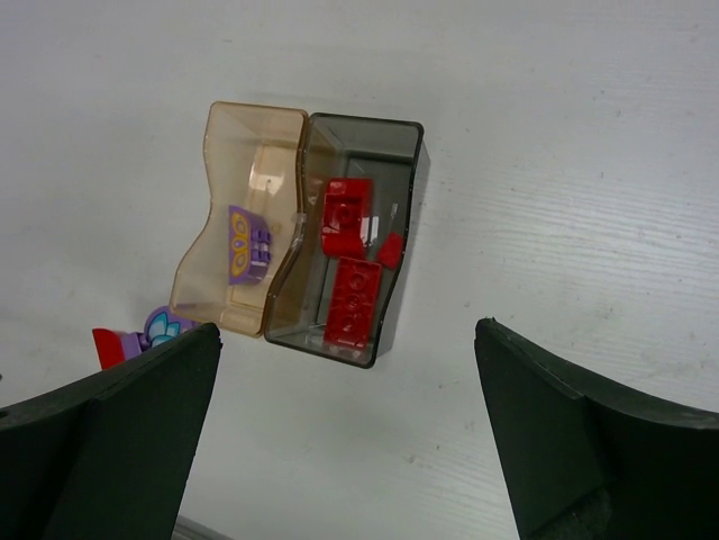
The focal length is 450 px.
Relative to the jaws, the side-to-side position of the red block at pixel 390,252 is 3 cm to the right.
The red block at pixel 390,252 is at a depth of 33 cm.
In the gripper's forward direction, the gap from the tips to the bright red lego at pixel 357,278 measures 13 cm.
